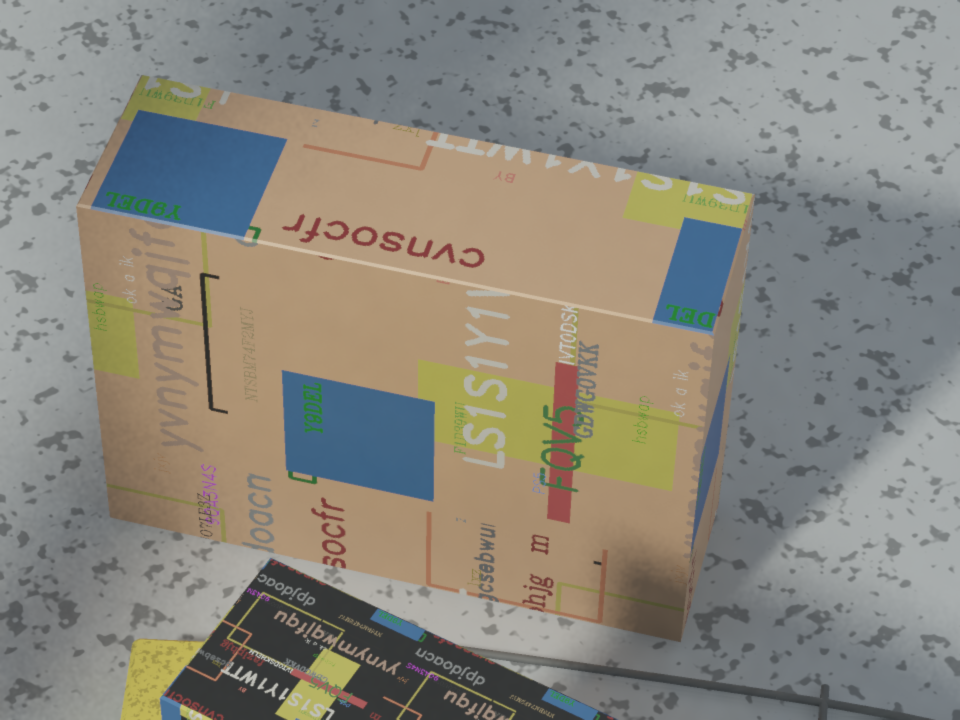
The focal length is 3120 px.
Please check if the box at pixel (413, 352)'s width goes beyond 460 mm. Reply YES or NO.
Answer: NO
